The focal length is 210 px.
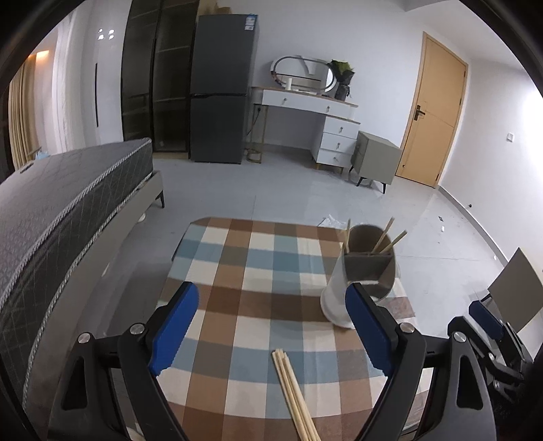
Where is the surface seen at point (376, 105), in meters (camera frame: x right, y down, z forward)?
(1.177, -1.406, 1.803)

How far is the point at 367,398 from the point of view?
250mm

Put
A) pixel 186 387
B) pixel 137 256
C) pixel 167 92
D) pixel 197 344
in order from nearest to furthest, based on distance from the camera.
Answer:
1. pixel 186 387
2. pixel 197 344
3. pixel 137 256
4. pixel 167 92

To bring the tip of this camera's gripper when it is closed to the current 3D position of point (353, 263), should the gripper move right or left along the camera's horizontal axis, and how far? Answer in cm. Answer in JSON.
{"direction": "right", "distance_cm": 13.8}

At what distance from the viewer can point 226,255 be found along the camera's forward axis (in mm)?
491

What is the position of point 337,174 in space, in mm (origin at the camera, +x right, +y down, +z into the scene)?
(660, -575, 1972)

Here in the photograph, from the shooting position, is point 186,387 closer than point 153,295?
Yes

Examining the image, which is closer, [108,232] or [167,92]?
[108,232]

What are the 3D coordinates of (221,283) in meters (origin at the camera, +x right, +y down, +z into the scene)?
(-0.105, 0.109, 0.426)

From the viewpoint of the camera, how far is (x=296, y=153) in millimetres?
2210

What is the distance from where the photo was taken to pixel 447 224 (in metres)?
1.58

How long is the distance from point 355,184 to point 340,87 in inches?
39.88

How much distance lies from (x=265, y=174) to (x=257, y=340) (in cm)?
153.5

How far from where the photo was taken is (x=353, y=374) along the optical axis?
0.956 feet

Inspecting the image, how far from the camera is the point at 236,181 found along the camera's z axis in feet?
5.09

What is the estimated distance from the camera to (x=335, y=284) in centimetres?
34.4

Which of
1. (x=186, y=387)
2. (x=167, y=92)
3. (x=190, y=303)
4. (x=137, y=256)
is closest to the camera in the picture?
(x=190, y=303)

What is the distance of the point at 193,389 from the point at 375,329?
12.51 inches

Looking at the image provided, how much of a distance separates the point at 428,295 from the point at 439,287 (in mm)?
153

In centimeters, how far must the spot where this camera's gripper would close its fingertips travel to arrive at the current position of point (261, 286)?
31.4

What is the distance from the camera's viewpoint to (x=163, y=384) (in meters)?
0.24

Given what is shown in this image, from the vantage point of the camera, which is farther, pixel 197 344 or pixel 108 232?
pixel 108 232

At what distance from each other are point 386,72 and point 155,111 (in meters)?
2.43

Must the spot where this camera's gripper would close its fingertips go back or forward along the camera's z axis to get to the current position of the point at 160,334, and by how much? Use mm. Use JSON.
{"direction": "back", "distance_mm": 64}

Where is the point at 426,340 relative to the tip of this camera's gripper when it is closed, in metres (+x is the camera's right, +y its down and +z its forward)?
(0.066, 0.011, -0.069)

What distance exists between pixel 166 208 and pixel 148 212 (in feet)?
0.39

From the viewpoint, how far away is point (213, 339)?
32.6 centimetres
